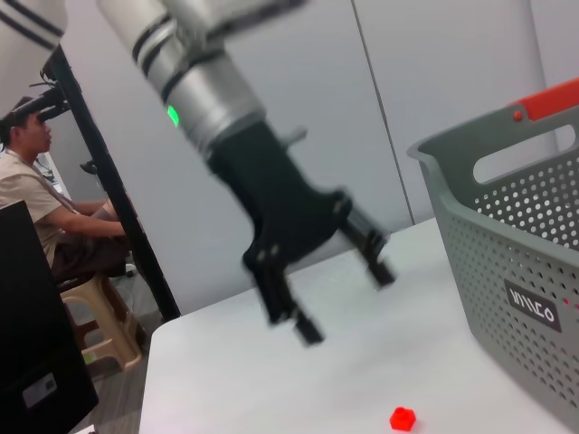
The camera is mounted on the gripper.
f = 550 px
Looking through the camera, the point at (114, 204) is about 118.7 centimeters away.
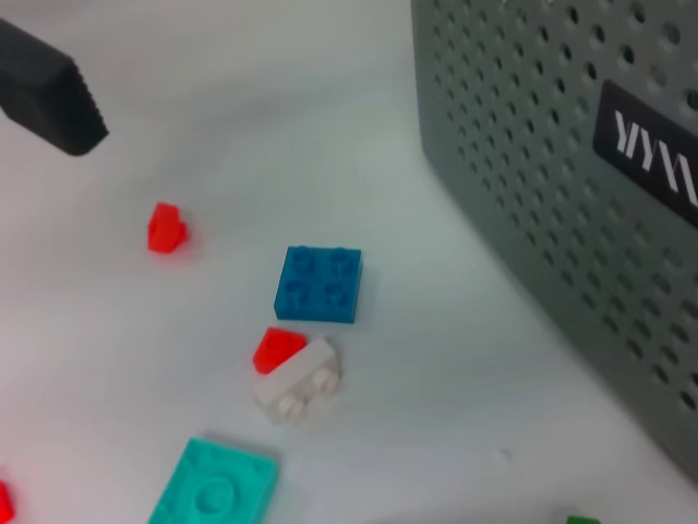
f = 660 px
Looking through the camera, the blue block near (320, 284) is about 26.1 centimeters away.
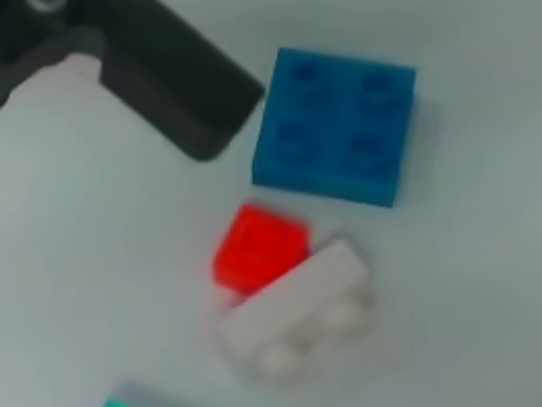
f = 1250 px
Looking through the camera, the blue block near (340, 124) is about 26.9 centimeters away.
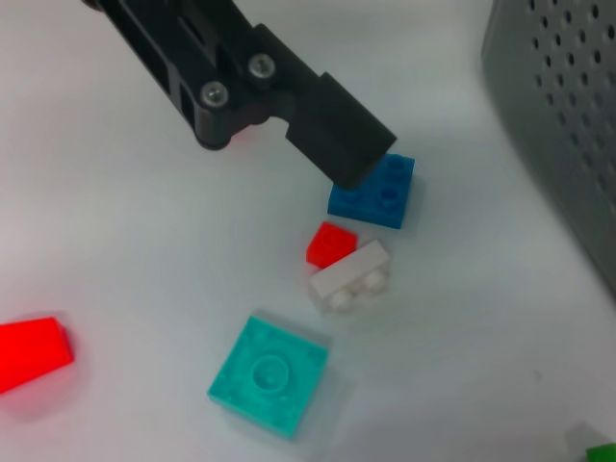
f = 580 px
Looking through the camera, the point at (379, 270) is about 22.2 centimeters away.
